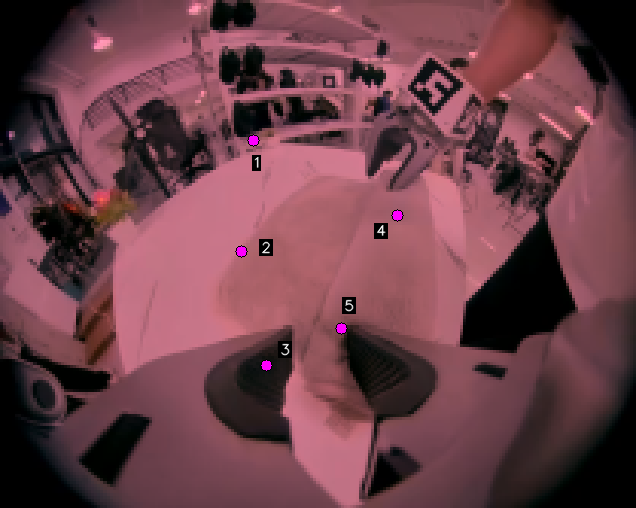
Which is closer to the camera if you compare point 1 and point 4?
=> point 4
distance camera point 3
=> 0.077 metres
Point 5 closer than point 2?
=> yep
